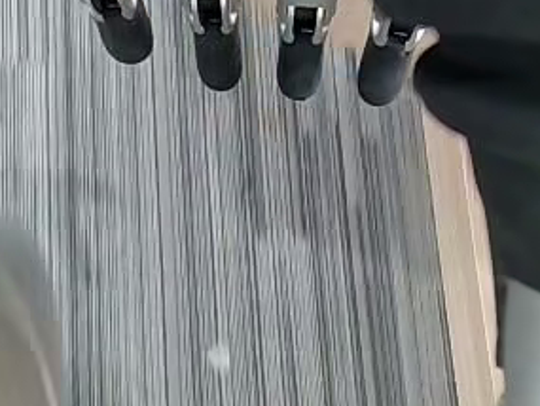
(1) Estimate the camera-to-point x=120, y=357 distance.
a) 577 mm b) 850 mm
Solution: a
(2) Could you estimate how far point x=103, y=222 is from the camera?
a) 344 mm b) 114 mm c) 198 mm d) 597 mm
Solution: d
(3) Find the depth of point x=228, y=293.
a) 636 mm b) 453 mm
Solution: a
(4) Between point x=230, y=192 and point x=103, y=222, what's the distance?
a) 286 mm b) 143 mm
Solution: b
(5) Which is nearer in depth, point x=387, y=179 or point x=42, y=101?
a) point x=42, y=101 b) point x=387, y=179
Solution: a
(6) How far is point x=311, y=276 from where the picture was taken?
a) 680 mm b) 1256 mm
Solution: a
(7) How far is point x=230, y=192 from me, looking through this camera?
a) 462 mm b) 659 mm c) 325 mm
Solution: b
